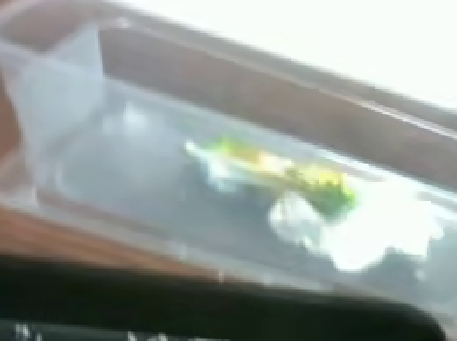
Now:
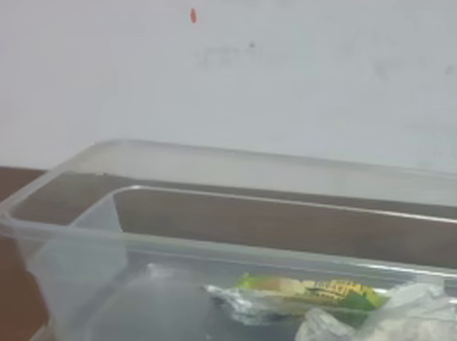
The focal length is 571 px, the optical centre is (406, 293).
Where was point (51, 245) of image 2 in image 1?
[31, 74]
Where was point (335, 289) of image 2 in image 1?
[312, 174]
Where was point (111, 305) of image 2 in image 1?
[89, 146]
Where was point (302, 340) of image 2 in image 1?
[273, 217]
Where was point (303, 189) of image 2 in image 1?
[297, 65]
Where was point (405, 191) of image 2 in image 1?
[398, 89]
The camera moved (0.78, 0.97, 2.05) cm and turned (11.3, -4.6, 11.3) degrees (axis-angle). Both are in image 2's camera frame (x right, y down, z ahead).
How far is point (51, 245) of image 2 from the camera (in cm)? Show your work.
Same point in image 1: (31, 74)
Lens distortion: too large to triangulate
Estimated depth: about 29.8 cm
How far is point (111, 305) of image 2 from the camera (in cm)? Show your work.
Same point in image 1: (89, 146)
Lens distortion: small
Without the rotation = (89, 146) rotated by (-11.3, 4.6, -11.3) degrees = (142, 321)
Shift in x = 142 - 111 = 31 px
Pixels from centre = 142 - 406 = -264 px
Depth = (focal length * move right - pixels from centre * move ahead) / shift = (571 * 0.78 - (-264) * 2.05) / 31 = (445.38 - (-541.2)) / 31 = 986.58 / 31 = 31.8 cm
